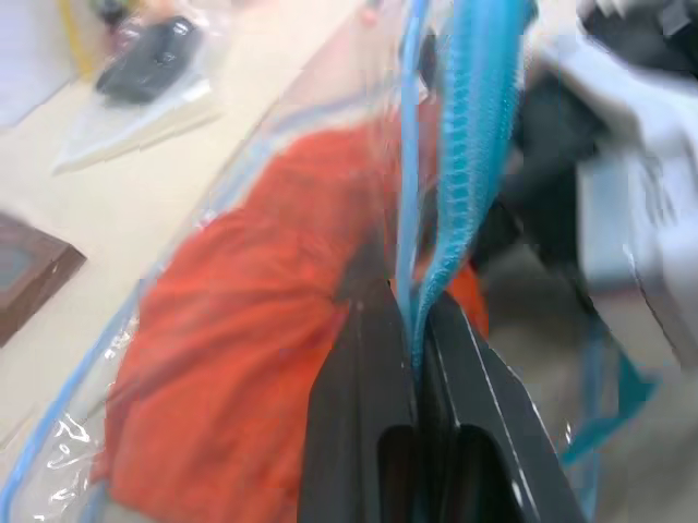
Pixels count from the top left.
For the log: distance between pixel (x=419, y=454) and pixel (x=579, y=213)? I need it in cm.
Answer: 7.5
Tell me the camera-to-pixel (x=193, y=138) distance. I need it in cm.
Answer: 36.2
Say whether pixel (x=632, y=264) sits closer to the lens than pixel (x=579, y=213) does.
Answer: yes
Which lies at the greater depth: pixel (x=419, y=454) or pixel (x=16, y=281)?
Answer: pixel (x=16, y=281)
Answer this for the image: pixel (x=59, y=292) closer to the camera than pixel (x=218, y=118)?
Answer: yes
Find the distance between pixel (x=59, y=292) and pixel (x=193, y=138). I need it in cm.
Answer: 15.9
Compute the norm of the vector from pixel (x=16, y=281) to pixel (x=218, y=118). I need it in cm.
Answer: 19.5
